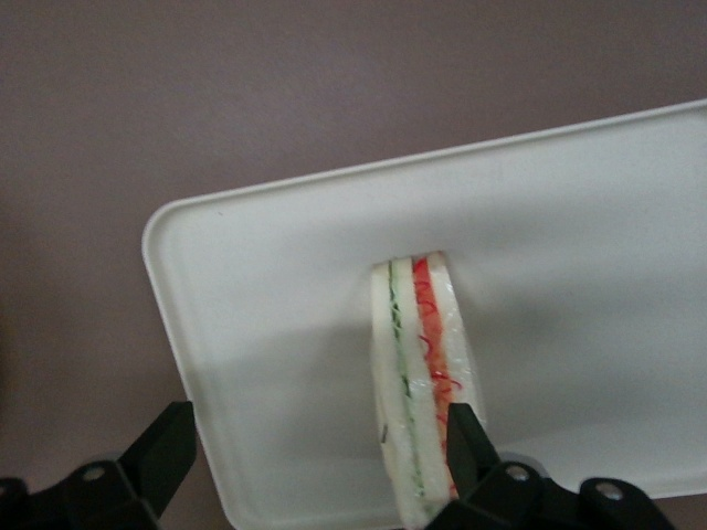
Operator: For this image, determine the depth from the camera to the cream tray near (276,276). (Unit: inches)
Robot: 11.3 in.
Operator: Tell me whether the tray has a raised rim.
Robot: Yes, the tray has a raised rim.
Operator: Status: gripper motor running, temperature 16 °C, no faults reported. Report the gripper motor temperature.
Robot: 16 °C
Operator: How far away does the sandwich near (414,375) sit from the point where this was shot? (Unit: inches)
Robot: 9.5 in.
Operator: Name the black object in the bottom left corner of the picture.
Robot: It is one of the gripper's black fingers.
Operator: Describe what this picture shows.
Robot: A wrapped sandwich with green and red fillings lies on a white tray on a brownish surface, with two black gripper fingers at the bottom of the view.
